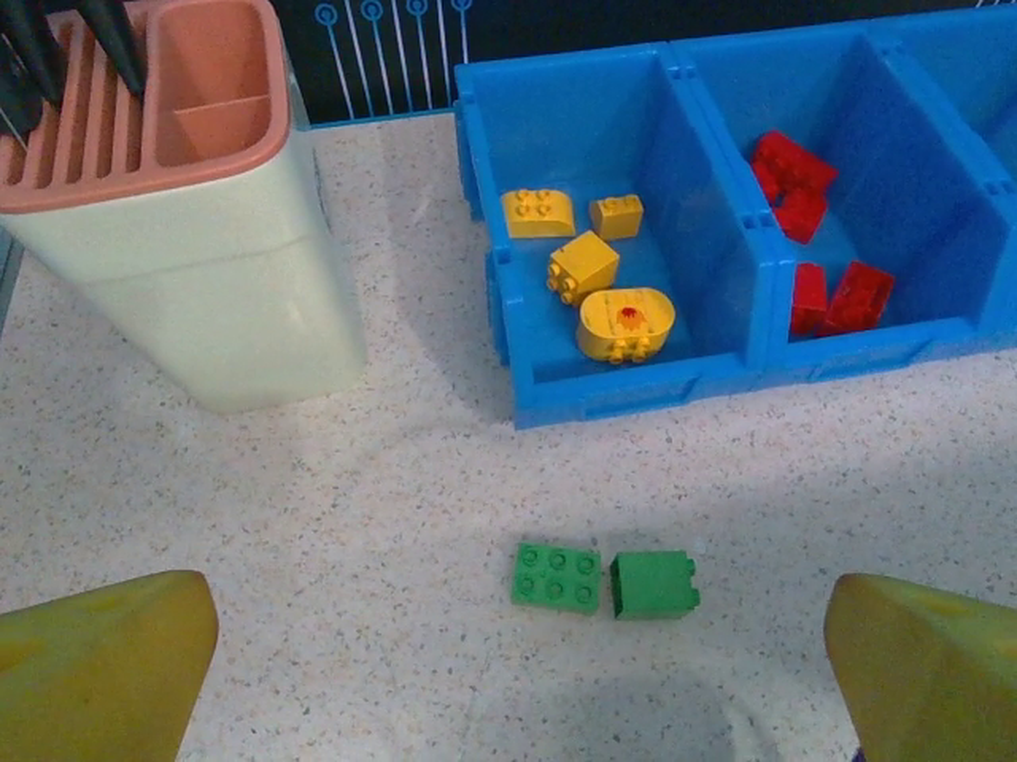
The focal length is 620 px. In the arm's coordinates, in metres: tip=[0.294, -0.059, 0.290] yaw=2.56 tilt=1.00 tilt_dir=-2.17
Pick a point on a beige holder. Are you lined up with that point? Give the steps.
Beige holder: pixel (175, 205)
Spot straight below the gripper: (505, 704)
Offset right in the image ≈ -0.141 m
Offset up in the image ≈ 0.171 m
Image right, in the arm's axes = (cos(yaw), sin(yaw)) = (cos(2.56), sin(2.56)) = (-0.836, 0.549)
Image up, in the arm's axes = (-sin(yaw), cos(yaw)) = (-0.549, -0.836)
Move = offset right × image right + offset up × image up = -0.141 × (-0.836, 0.549) + 0.171 × (-0.549, -0.836) = (0.024, -0.220) m
Goal = tip + move = (0.294, -0.059) + (0.024, -0.220) = (0.318, -0.279) m
Distance to move = √(0.024² + (-0.220)²) = 0.221 m
Lined up (within 0.02 m)? 0.221 ≥ 0.02, so no
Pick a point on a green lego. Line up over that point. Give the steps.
Green lego: pixel (556, 578)
Spot straight below the gripper: (505, 704)
Offset right in the image ≈ 0.028 m
Offset up in the image ≈ 0.063 m
Image right, in the arm's axes = (cos(yaw), sin(yaw)) = (cos(2.56), sin(2.56)) = (-0.836, 0.549)
Image up, in the arm's axes = (-sin(yaw), cos(yaw)) = (-0.549, -0.836)
Move = offset right × image right + offset up × image up = 0.028 × (-0.836, 0.549) + 0.063 × (-0.549, -0.836) = (-0.058, -0.037) m
Goal = tip + move = (0.294, -0.059) + (-0.058, -0.037) = (0.236, -0.096) m
Distance to move = √((-0.058)² + (-0.037)²) = 0.069 m
Lined up to begin with (within 0.02 m)? 0.069 ≥ 0.02, so no
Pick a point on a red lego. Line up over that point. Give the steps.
Red lego: pixel (860, 300)
Spot straight below the gripper: (505, 704)
Offset right in the image ≈ 0.244 m
Offset up in the image ≈ 0.251 m
Image right, in the arm's axes = (cos(yaw), sin(yaw)) = (cos(2.56), sin(2.56)) = (-0.836, 0.549)
Image up, in the arm's axes = (-sin(yaw), cos(yaw)) = (-0.549, -0.836)
Move = offset right × image right + offset up × image up = 0.244 × (-0.836, 0.549) + 0.251 × (-0.549, -0.836) = (-0.342, -0.076) m
Goal = tip + move = (0.294, -0.059) + (-0.342, -0.076) = (-0.048, -0.135) m
Distance to move = √((-0.342)² + (-0.076)²) = 0.350 m
Lined up to begin with (within 0.02 m)? 0.350 ≥ 0.02, so no
